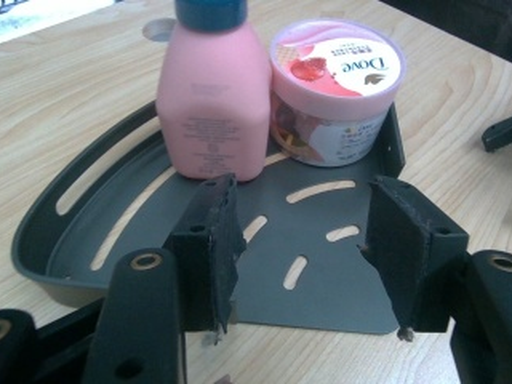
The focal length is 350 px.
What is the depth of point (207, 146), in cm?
22.2
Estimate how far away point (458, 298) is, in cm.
7.7
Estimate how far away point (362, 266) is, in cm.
22.8
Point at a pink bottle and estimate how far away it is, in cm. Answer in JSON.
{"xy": [216, 71], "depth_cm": 18.7}
